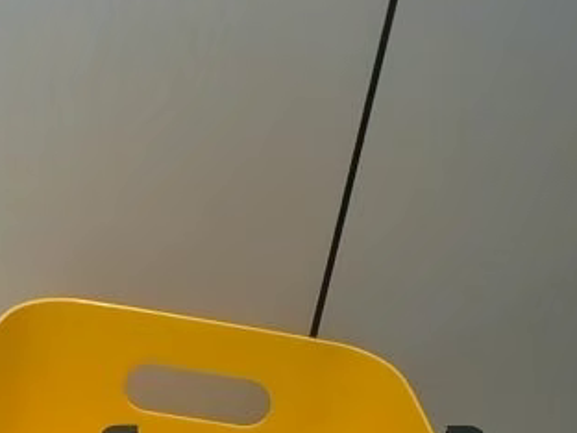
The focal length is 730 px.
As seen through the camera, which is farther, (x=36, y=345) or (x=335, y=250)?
(x=335, y=250)

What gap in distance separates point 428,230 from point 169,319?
0.491ft

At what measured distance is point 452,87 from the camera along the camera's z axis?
0.384m

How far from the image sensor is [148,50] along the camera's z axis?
36.4cm

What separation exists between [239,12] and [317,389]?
197mm

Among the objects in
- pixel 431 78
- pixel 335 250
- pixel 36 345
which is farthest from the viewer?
pixel 335 250

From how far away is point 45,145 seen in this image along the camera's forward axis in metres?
0.373

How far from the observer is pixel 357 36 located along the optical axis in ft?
1.219

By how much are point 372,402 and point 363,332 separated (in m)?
0.056

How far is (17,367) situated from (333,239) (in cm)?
18.1

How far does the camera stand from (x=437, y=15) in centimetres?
37.2

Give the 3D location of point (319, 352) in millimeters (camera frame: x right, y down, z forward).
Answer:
(16, 73, 383)

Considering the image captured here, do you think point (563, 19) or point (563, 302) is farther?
point (563, 302)

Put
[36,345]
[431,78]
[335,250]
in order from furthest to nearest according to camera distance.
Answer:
[335,250] > [431,78] > [36,345]

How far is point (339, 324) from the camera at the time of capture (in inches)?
16.53

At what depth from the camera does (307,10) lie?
36.6 centimetres

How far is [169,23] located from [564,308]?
0.892 ft

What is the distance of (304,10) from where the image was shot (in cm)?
36.6

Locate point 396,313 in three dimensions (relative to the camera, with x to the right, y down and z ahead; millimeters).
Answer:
(62, 57, 421)

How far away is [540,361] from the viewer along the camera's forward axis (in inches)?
17.28

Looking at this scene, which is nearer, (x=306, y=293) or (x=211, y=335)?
(x=211, y=335)

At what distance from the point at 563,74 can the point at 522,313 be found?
13.4 cm

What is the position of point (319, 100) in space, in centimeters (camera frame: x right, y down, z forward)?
(1.5, -5.8, 37.9)
